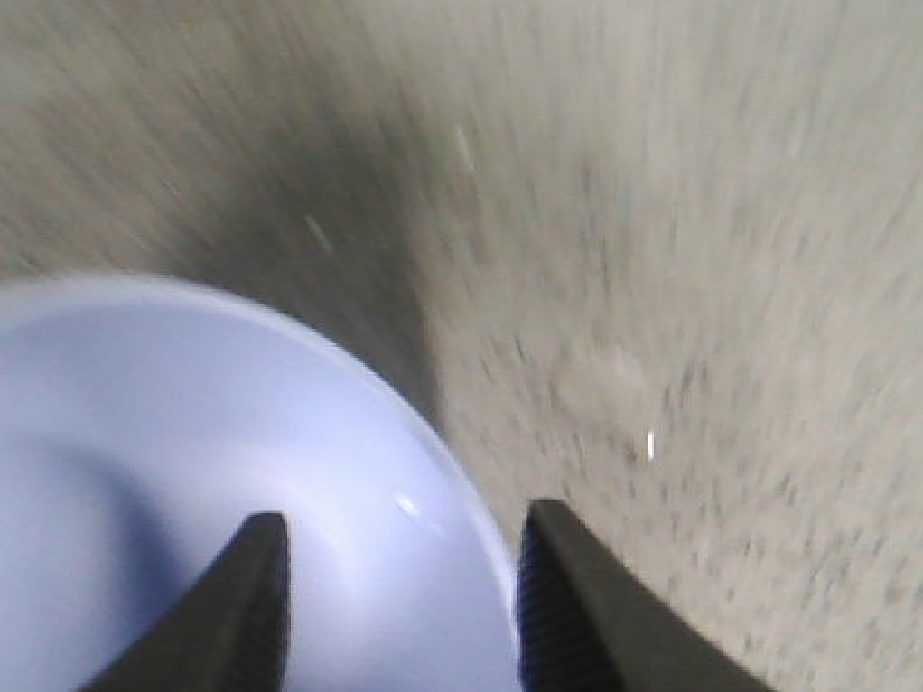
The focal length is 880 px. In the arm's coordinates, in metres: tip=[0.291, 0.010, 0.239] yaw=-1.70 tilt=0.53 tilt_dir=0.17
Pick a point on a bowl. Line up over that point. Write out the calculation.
Bowl: pixel (154, 551)
Spot straight below the gripper: (461, 536)
Gap right in the picture ~ -0.088 m
Gap up in the picture ~ -0.007 m
Picture right, in the arm's axes = (cos(yaw), sin(yaw)) = (cos(-1.70), sin(-1.70)) = (-0.129, -0.992)
Picture up, in the arm's axes = (-sin(yaw), cos(yaw)) = (0.992, -0.129)
Move = gap right * picture right + gap up * picture up = -0.088 * (-0.129, -0.992) + (-0.007) * (0.992, -0.129) = (0.004, 0.088) m
New position = tip + move = (0.291, 0.010) + (0.004, 0.088) = (0.295, 0.098) m
Length of the move = sqrt(0.004**2 + 0.088**2) = 0.088 m
Lined up already (within 0.02 m)? 0.088 >= 0.02, so no
